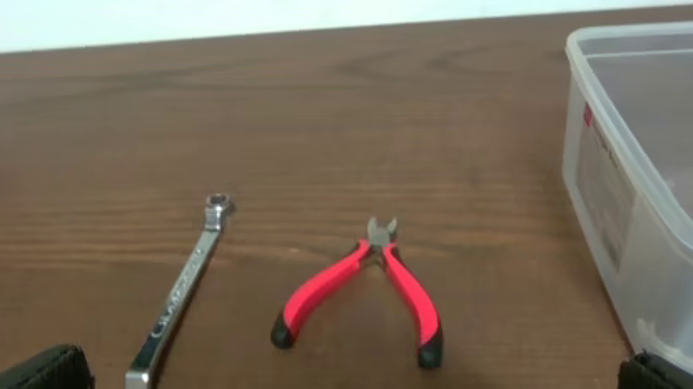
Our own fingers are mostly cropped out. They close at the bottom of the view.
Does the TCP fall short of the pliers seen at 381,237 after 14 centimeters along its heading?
Yes.
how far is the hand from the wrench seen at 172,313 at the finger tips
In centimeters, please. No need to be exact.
23
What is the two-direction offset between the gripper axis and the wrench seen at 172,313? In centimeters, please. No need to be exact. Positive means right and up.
-10, -12
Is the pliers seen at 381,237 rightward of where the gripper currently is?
Yes.
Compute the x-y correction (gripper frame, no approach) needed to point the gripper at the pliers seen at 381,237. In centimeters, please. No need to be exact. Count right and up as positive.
2, -10
